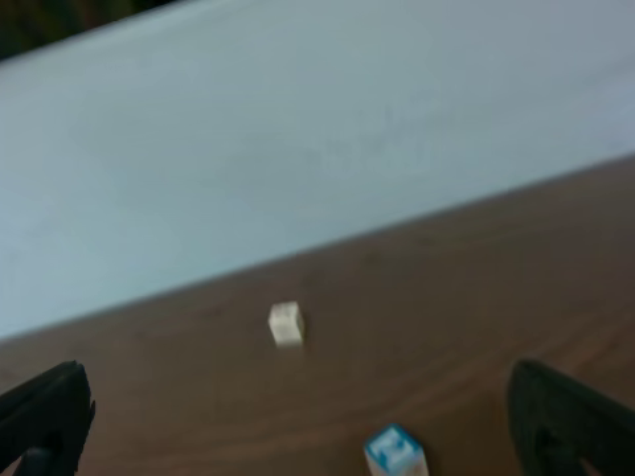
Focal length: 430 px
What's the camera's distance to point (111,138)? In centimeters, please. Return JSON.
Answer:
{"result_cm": 58.3}
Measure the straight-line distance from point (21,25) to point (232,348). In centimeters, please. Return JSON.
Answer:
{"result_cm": 52.8}
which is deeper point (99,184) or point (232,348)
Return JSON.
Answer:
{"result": "point (99,184)"}
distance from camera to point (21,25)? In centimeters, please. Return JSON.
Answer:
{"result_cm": 56.4}
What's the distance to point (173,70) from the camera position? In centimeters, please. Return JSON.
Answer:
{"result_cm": 56.3}
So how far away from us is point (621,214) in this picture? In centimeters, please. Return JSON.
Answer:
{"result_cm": 54.6}
